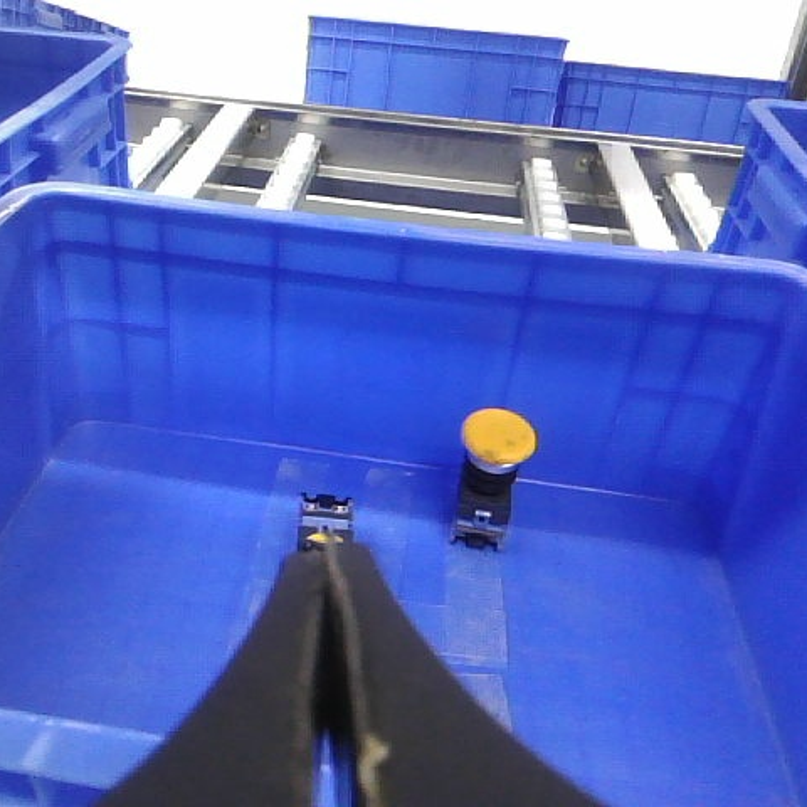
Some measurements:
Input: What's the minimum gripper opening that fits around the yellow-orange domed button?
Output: Roughly 0.036 metres
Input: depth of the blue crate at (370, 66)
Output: Roughly 1.149 metres
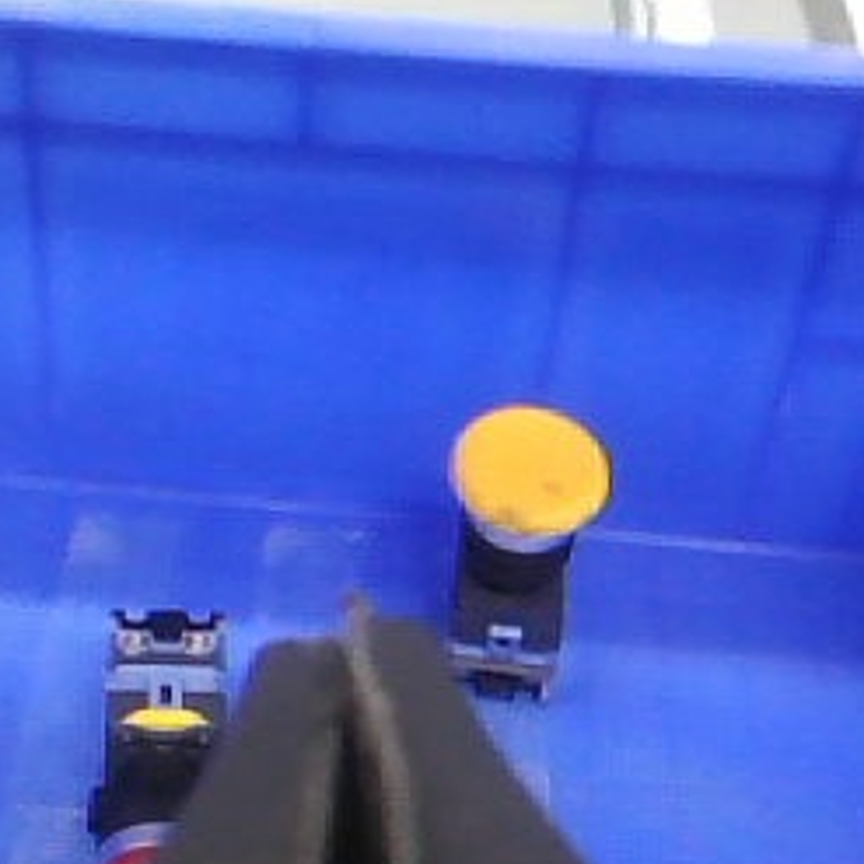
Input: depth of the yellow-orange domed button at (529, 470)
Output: Roughly 0.402 metres
